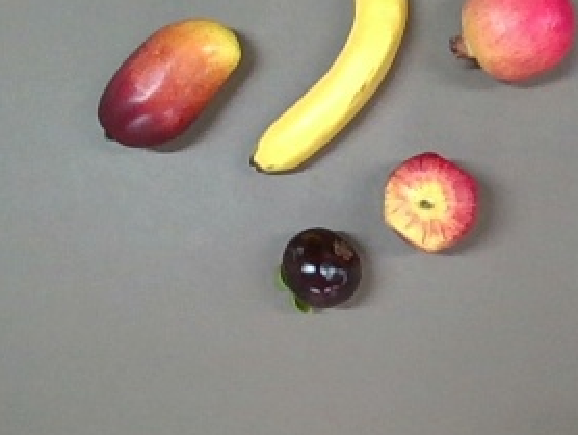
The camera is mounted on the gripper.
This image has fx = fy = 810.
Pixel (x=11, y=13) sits 710 mm from the camera.
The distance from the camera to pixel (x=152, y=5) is 680 mm.
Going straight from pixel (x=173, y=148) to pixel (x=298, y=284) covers 163 mm.
